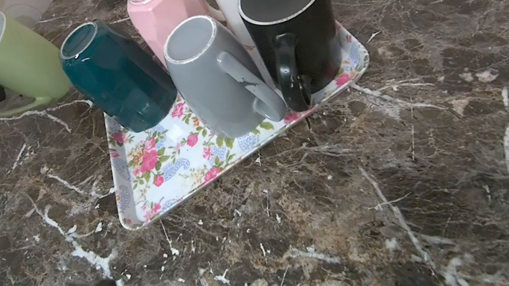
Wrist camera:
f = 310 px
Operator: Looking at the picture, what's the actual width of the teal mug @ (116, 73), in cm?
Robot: About 7.5 centimetres.
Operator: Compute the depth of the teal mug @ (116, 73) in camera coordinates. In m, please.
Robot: Somewhere near 0.327 metres.
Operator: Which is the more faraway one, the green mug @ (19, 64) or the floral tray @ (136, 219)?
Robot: The green mug is the farther one.
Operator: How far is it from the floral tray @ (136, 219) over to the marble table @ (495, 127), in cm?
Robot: Looks like 33.9 centimetres.
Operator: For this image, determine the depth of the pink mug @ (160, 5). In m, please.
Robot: Approximately 0.310 metres.
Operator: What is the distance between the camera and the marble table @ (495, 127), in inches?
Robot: Looks like 9.8 inches.
